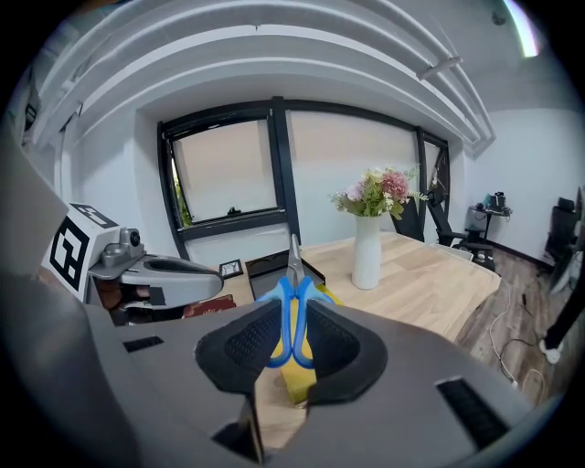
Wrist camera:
The spot at pixel (x=308, y=196) is at a depth of 1095 mm.
In this image, the depth of the spot at pixel (x=205, y=223) is roughly 979 mm.
As far as I can tell, the spot at pixel (x=317, y=223) is 1165 mm from the camera.
The distance between the camera and the spot at pixel (x=263, y=201) comes out to 1165 mm.
